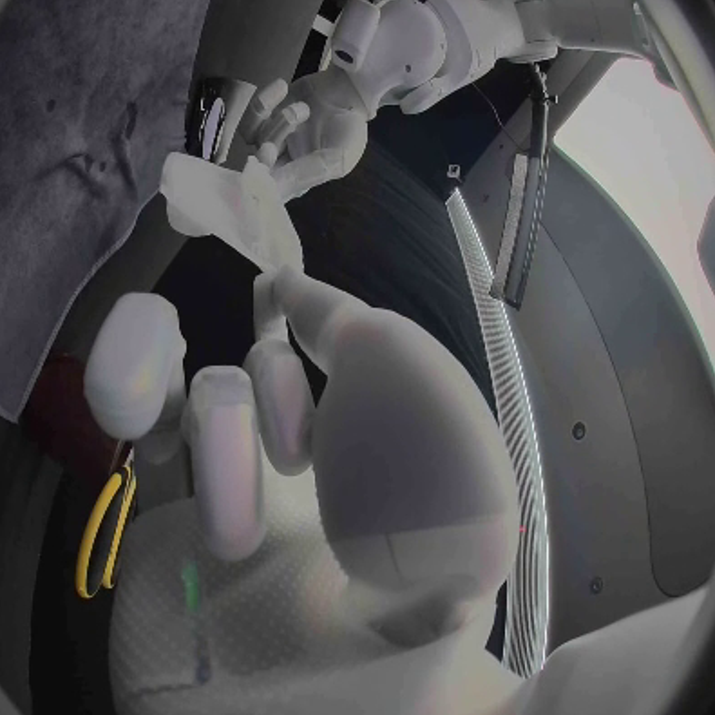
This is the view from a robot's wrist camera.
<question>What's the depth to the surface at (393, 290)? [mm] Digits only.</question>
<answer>1200</answer>
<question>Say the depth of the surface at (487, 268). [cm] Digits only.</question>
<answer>155.8</answer>
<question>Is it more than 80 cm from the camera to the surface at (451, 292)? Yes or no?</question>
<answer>Yes.</answer>
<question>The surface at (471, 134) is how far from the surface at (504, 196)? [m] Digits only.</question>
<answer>0.633</answer>
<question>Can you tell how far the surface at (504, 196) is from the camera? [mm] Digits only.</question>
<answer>1546</answer>
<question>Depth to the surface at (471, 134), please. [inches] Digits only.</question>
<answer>67.9</answer>
